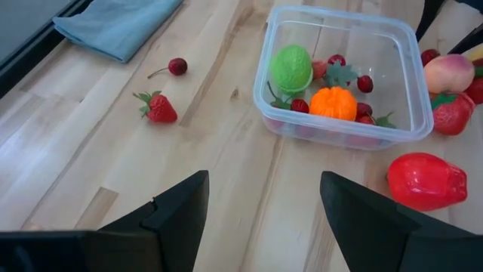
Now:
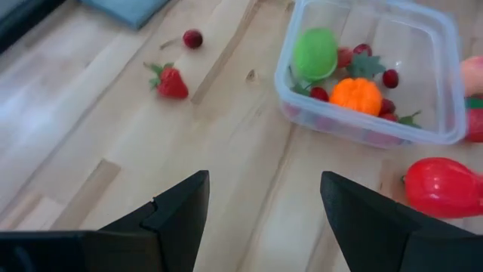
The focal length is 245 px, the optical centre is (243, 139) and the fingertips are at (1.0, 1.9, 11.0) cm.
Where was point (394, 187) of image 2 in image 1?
[379, 184]
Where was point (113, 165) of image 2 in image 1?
[111, 192]
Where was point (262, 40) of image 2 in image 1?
[242, 61]
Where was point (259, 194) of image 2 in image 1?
[252, 204]
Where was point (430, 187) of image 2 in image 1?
[411, 182]
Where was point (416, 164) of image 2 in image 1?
[396, 161]
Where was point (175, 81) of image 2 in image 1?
[163, 107]
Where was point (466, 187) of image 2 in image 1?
[442, 178]
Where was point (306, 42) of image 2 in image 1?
[282, 59]
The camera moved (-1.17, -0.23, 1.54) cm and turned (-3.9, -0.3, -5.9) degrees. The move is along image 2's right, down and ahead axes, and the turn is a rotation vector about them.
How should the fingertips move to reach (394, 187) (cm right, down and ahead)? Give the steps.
Same point in image 1: (379, 184)
Lens distortion: small
With the camera's turn undone = (379, 184) rotated by (3.9, 0.3, 5.9) degrees = (375, 181)
Shift in x = 375 - 394 = -19 px
Pixels from centre = 375 - 243 = 132 px
Depth = (focal length * move right - pixels from centre * move ahead) / shift = (245 * (-1.17) - 132 * 1.54) / (-19) = (-286.65 - 203.28) / (-19) = -489.93 / (-19) = 25.8 cm
Right of the camera = (x - centre x) * depth / focal length = (394 - 243) * 25.8 / 245 = 15.9 cm
Down from the camera = (y - centre y) * depth / focal length = (187 - 139) * 25.8 / 245 = 5.1 cm
From the fingertips = (right, down, depth) - fingertips = (15.9, 5.1, 25.8) - (1.0, 1.9, 11.0) = (14.9, 3.2, 14.8) cm
Is that point where the fingertips would close? no
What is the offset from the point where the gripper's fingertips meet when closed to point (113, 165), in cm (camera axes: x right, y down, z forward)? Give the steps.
Same point in image 1: (111, 192)
Lens distortion: small
With the camera's turn undone = (111, 192) rotated by (3.9, 0.3, 5.9) degrees = (110, 161)
Shift in y = 161 - 165 = -4 px, too small to triangulate
Estimated depth: about 24.4 cm
Right of the camera: about -13.1 cm
Down from the camera: about 2.7 cm
From the fingertips = (right, down, depth) - fingertips = (-13.1, 2.7, 24.4) - (1.0, 1.9, 11.0) = (-14.1, 0.8, 13.4) cm
Is that point where the fingertips would close? no
